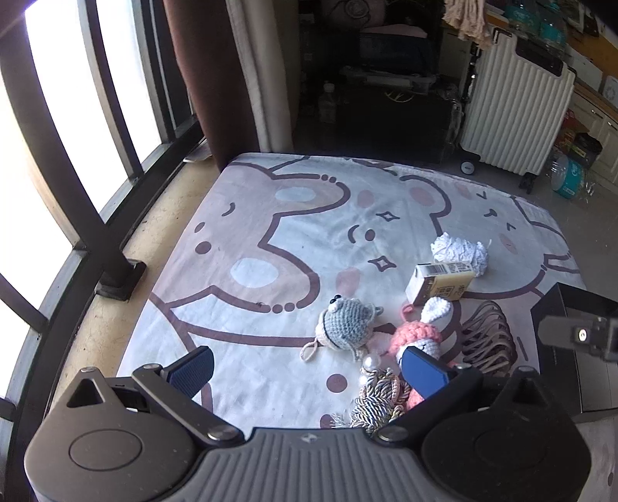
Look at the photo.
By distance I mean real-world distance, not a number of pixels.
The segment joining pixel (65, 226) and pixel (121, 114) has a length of 19.8 centimeters.
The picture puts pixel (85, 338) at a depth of 36.2 centimeters.
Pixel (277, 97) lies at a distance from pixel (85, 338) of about 53.0 centimeters.
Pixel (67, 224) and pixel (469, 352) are 53.4 centimeters apart.
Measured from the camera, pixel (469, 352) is 27.8 centimeters away.
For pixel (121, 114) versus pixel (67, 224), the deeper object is pixel (121, 114).
